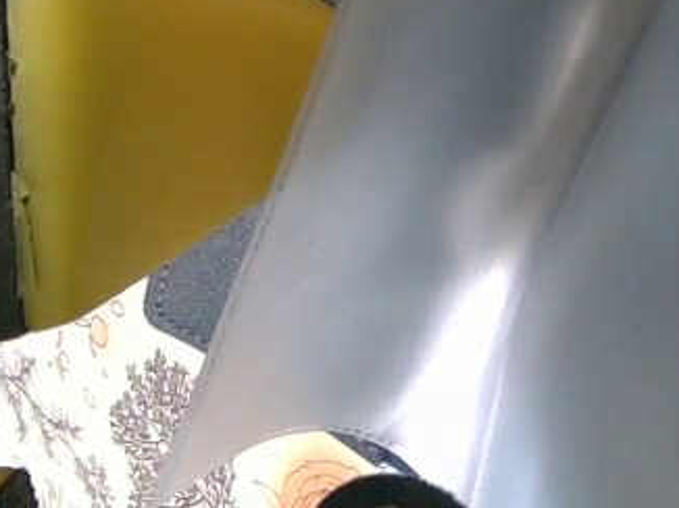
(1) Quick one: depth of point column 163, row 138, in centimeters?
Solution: 7.2 cm.
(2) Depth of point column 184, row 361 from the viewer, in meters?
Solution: 0.202 m.
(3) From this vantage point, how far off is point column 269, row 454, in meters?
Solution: 0.183 m.
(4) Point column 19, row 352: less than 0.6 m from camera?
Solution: Yep.
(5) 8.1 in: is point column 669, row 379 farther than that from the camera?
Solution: Nope.
